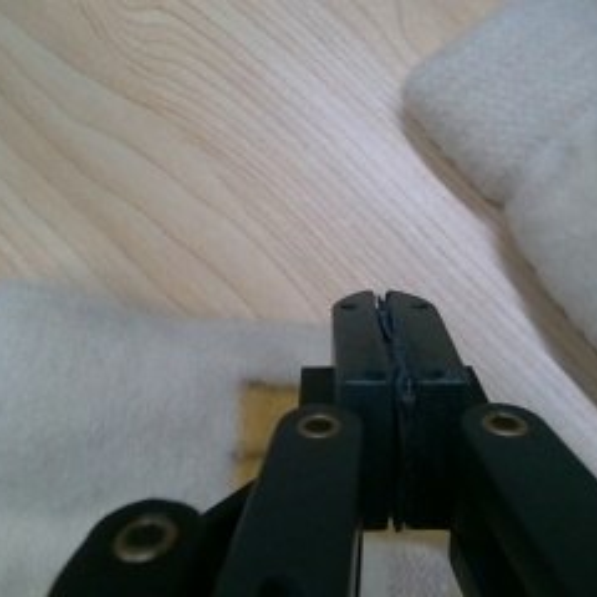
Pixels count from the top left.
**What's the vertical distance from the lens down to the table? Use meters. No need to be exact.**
0.16

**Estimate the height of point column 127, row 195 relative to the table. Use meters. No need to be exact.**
0.00

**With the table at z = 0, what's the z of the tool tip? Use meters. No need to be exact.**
0.05

